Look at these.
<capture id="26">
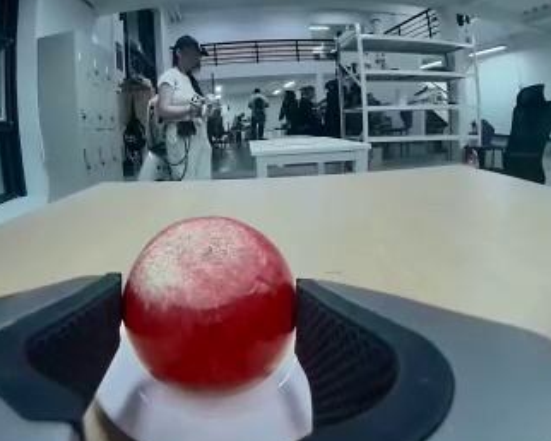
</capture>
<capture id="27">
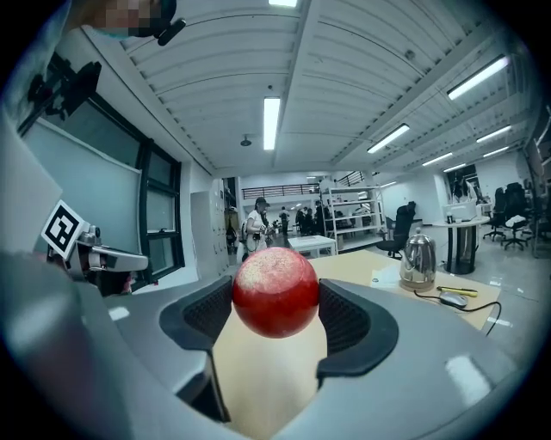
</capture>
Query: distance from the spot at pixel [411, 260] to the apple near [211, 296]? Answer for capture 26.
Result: Straight line: 0.228 metres.
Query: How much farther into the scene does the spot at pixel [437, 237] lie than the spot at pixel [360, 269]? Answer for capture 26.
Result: Depth difference is 0.047 metres.
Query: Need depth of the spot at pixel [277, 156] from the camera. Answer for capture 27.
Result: Estimated at 3.006 metres.
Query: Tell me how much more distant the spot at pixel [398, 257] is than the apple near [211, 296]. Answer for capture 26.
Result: Approximately 0.181 metres.
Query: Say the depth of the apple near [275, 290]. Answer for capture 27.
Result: Looks like 0.072 metres.
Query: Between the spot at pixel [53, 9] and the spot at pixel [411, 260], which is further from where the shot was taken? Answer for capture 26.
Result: The spot at pixel [53, 9] sits farther back.
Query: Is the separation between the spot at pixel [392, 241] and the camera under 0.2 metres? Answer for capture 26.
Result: No
